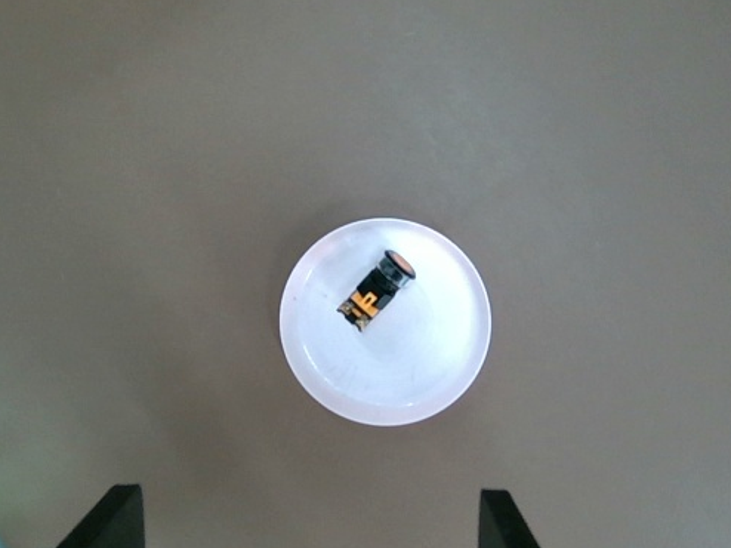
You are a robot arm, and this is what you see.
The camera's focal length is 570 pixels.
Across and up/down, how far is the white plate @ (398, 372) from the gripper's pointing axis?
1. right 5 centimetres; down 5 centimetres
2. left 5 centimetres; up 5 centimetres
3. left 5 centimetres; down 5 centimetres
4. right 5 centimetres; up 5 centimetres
1. right 5 centimetres; down 5 centimetres
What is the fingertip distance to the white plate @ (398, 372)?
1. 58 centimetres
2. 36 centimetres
2. 36 centimetres
